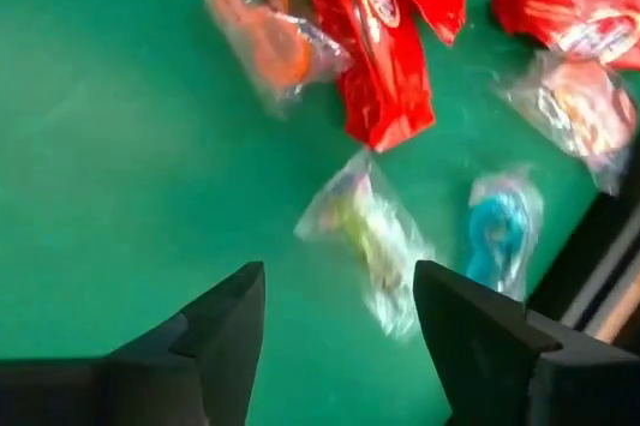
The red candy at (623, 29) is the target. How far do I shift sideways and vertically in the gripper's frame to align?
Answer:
Move the gripper 103 mm to the right and 68 mm up.
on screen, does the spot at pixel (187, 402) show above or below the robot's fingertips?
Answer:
In the picture, the spot at pixel (187, 402) is below the robot's fingertips.
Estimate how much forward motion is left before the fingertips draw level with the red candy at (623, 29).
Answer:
It's 59 mm.
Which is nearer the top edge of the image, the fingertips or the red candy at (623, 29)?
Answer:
The red candy at (623, 29) is closer to the top edge than the fingertips.
